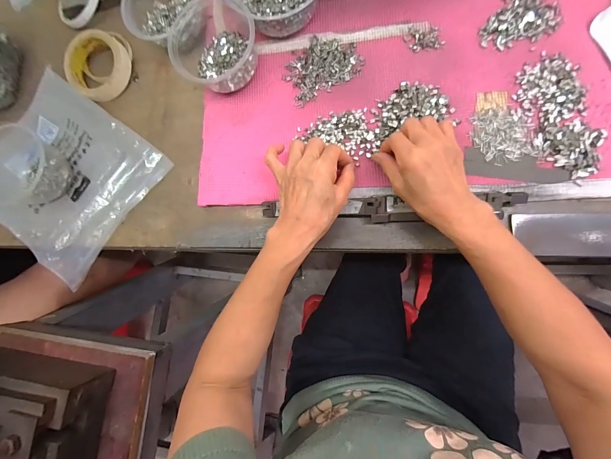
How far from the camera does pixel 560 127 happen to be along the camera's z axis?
1.092 feet

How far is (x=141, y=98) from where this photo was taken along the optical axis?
442mm

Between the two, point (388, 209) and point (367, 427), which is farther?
point (388, 209)

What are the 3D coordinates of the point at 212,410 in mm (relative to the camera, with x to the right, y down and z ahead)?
(-92, 179, 283)

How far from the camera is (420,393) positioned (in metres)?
0.412

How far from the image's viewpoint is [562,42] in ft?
1.139

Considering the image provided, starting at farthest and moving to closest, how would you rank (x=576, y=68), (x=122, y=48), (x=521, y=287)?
(x=122, y=48) → (x=576, y=68) → (x=521, y=287)

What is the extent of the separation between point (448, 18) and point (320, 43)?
16.8cm

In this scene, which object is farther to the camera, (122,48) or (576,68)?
(122,48)

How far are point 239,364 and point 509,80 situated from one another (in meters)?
0.469

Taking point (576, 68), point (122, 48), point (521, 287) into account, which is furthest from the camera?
point (122, 48)

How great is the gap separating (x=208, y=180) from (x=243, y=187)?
2.03 inches

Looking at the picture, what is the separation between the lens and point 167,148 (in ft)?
1.392

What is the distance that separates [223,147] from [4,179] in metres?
0.338

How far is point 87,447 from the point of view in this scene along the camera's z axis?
0.396 meters

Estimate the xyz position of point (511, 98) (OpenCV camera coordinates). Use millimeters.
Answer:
(253, -161, 350)

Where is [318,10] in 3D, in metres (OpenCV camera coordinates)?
(0.018, -0.303, 0.395)

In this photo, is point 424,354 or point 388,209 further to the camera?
point 424,354

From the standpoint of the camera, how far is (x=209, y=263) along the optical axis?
1082mm

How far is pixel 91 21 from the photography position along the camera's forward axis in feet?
1.495

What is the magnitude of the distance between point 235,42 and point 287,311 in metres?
0.881

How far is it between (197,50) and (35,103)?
0.279 metres

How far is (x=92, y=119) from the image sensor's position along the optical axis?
0.431m
